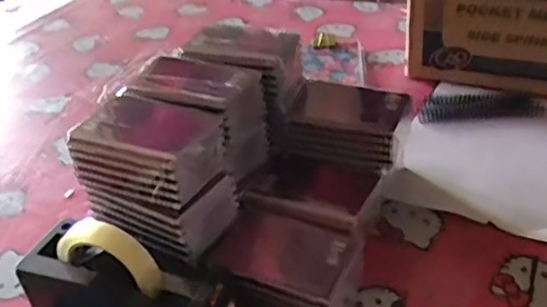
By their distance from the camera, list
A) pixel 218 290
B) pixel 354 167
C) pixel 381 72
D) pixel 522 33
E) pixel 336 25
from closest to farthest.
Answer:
pixel 218 290
pixel 354 167
pixel 522 33
pixel 381 72
pixel 336 25

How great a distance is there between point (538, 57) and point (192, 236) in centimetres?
58.0

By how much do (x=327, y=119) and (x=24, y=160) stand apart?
465 millimetres

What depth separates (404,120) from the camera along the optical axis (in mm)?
701

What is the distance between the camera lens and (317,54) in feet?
3.40

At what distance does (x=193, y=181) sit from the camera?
559 mm

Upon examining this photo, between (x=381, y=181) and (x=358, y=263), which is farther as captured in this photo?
(x=381, y=181)

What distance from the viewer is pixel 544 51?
83.1cm

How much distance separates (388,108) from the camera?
0.66m

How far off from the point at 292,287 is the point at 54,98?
26.07 inches

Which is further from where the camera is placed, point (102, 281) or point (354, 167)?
point (354, 167)

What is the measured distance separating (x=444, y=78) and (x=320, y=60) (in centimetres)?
21.7

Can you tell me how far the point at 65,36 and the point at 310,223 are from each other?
87.4 cm

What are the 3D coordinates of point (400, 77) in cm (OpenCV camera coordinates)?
(20.4, -12.3, 94.2)

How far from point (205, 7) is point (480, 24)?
0.69m

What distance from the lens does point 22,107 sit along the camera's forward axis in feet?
3.34

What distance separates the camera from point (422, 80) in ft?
3.04

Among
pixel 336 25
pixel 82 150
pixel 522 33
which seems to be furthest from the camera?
pixel 336 25

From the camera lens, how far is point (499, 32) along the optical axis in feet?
2.75

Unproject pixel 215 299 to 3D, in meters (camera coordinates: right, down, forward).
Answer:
(-0.050, 0.125, 0.503)

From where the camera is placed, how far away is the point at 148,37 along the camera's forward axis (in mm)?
1206

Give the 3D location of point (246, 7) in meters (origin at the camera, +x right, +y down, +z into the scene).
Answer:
(-0.061, -0.325, 1.311)
